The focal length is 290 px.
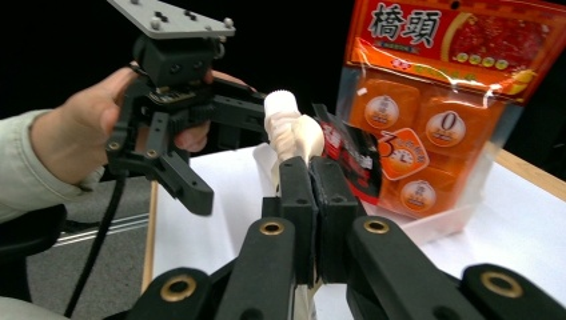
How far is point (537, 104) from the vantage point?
130.4 cm

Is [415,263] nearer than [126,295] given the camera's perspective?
Yes

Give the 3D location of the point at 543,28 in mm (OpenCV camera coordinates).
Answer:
(227, -115, 249)

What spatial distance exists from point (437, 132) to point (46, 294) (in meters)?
1.369

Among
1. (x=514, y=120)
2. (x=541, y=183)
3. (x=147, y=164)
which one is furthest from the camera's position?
(x=541, y=183)

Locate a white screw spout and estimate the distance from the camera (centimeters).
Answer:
[286, 124], 14.6 centimeters

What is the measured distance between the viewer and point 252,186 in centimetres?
42.1

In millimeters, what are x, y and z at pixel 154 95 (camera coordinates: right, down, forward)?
(-94, -48, 212)

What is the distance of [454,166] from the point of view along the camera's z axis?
1.019 ft

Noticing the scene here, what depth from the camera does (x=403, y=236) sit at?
0.219 feet

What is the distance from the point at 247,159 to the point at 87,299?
984 millimetres

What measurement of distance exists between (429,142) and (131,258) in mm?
1230

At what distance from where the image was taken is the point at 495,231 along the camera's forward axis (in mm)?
335

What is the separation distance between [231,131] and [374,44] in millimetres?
190

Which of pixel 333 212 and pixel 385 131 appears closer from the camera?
pixel 333 212

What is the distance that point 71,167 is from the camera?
28.9 cm

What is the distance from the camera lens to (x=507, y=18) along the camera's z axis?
10.13 inches

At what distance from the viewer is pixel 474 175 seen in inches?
12.26
